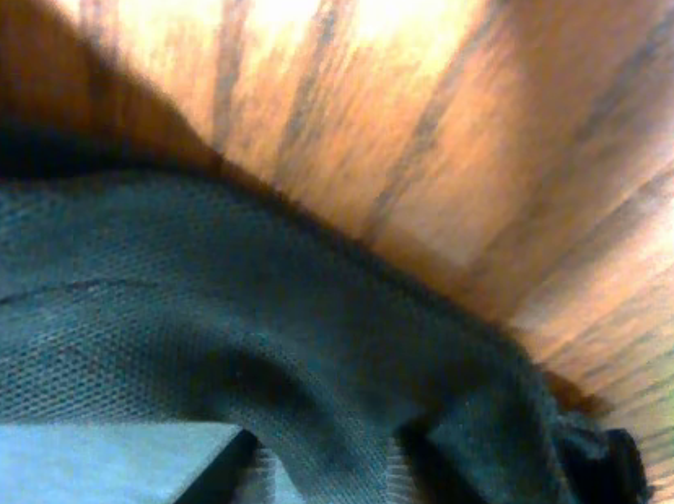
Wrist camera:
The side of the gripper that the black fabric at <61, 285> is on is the left.
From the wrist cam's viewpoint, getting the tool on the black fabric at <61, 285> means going up.
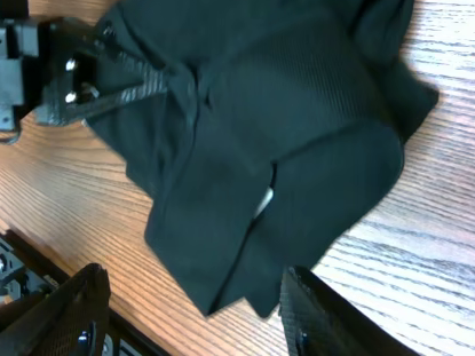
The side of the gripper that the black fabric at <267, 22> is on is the right.
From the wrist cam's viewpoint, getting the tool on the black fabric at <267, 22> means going up.
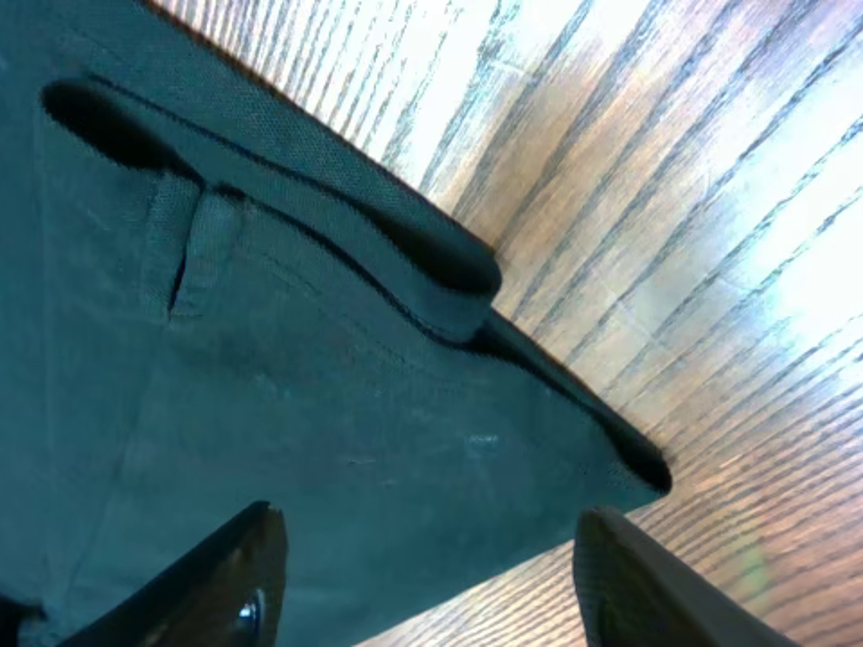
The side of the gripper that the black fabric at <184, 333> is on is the left.
